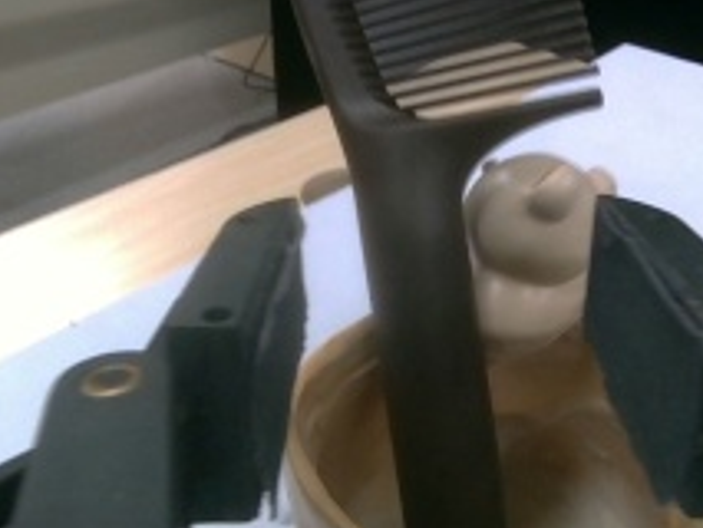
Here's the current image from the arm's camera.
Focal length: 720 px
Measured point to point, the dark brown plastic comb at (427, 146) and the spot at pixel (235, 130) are 175 cm apart.
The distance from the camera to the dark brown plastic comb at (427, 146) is 10 cm.
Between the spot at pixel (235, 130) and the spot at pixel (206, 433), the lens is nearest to the spot at pixel (206, 433).
